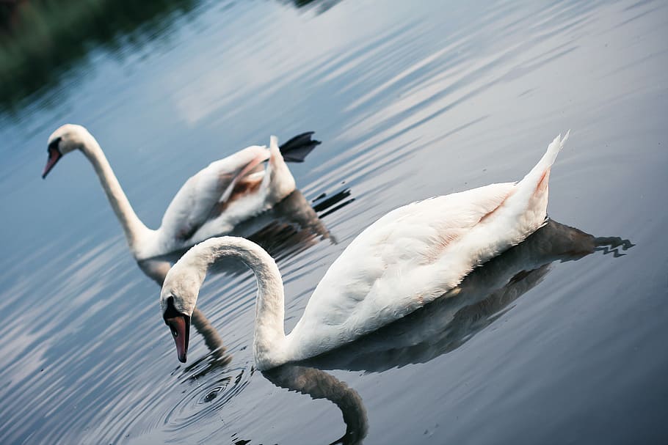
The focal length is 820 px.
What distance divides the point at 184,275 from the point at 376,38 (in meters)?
9.99

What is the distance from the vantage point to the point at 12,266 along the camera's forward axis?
13648 millimetres

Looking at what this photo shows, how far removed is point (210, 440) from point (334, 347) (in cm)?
119

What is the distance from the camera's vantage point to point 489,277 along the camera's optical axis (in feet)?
20.9

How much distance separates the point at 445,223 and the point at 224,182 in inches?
194

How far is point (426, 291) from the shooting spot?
6277 mm

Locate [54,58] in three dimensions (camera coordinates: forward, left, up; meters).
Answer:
(30.25, 10.25, 6.03)

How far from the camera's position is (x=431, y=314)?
20.7ft

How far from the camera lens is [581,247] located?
6.11m

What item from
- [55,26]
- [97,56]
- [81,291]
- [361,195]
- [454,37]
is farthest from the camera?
[55,26]

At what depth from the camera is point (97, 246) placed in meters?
12.6

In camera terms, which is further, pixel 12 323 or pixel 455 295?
pixel 12 323

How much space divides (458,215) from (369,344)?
121 centimetres

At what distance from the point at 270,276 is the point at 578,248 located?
2.42 meters

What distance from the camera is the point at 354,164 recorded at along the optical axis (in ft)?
33.7

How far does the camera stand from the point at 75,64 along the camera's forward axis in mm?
27453

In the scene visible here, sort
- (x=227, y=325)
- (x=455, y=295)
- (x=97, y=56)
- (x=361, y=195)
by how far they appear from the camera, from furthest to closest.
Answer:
(x=97, y=56) > (x=361, y=195) > (x=227, y=325) > (x=455, y=295)

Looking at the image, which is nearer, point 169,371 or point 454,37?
point 169,371

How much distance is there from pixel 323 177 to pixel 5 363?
447 cm

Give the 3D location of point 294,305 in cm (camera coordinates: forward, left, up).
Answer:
(750, 36, -75)

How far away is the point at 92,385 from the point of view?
8062 mm

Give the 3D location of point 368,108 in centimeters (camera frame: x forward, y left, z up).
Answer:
(1198, -50, 165)
